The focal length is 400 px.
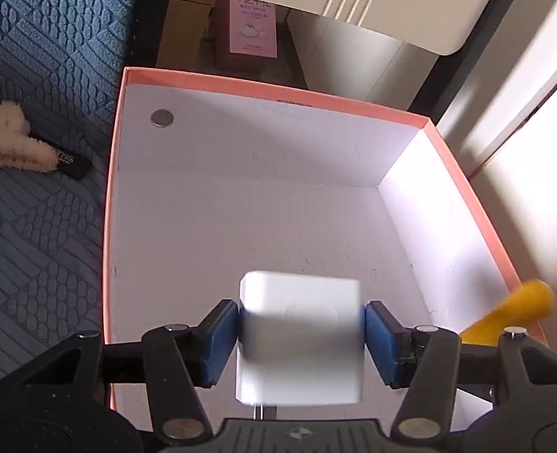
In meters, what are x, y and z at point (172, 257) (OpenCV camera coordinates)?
(-0.091, 0.027, 0.339)

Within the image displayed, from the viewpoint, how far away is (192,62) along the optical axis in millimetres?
1045

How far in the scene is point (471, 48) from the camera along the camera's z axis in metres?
0.37

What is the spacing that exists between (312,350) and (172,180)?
0.29m

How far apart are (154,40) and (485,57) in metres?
0.45

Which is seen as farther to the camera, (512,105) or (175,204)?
(512,105)

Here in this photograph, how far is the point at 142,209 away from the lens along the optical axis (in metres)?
0.35

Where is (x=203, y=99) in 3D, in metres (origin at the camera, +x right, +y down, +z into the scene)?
(-0.065, -0.107, 0.328)

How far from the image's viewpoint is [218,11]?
117.1 centimetres

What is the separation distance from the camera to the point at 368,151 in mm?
424

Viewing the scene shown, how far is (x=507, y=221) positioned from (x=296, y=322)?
17.67 inches

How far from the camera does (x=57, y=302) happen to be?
11.06 inches

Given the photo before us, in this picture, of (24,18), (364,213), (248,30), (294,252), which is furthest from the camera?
(248,30)

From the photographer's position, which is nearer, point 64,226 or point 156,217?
point 64,226

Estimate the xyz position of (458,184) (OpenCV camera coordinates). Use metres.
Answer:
(0.171, -0.040, 0.357)

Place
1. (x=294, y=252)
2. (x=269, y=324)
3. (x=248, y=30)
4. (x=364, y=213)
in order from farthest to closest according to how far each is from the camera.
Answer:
(x=248, y=30) → (x=364, y=213) → (x=294, y=252) → (x=269, y=324)

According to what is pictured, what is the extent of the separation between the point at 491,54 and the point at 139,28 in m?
0.46

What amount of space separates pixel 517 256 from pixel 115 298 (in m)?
0.46

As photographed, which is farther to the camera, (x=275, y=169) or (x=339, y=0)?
(x=275, y=169)

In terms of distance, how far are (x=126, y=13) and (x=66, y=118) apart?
0.13 m

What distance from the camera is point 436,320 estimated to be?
0.38 m

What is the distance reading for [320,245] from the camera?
1.318ft

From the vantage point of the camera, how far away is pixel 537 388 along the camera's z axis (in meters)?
0.06
